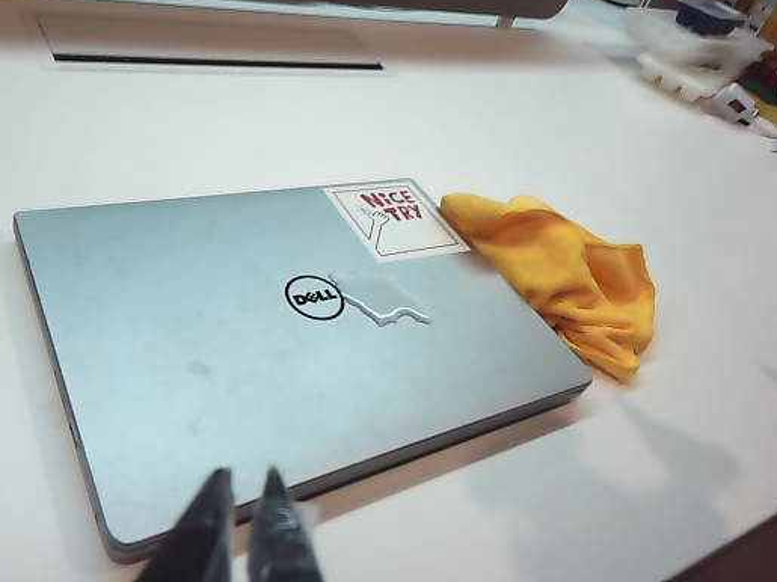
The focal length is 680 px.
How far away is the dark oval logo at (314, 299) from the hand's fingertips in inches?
13.7 inches.
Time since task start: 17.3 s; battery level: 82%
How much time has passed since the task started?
17.3 seconds have passed since the task started.
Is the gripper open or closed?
The gripper is slightly open, with a narrow gap between its tips.
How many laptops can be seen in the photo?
One
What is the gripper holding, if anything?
The gripper isn't holding anything.
